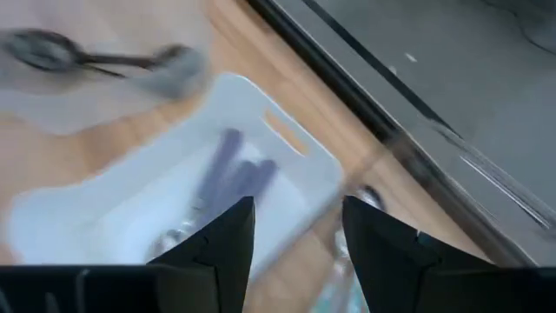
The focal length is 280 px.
<question>What distance is the point at [28, 242] from the camera at? Round it.</question>
<answer>18 cm</answer>
<question>What distance is the point at [261, 292] from the camera at? Round it.</question>
<answer>24 cm</answer>
<question>What distance is the point at [180, 156] from the camera at? Round it.</question>
<answer>29 cm</answer>
<question>What distance is the point at [374, 243] from the camera at? Round it.</question>
<answer>8 cm</answer>
<question>What distance is the point at [196, 103] from the camera at? Round it.</question>
<answer>32 cm</answer>
<question>What distance is the point at [281, 196] from the camera at? Round it.</question>
<answer>28 cm</answer>
<question>Where along the depth axis is the point at [49, 223], counting from the camera? Round it.</question>
<answer>20 cm</answer>
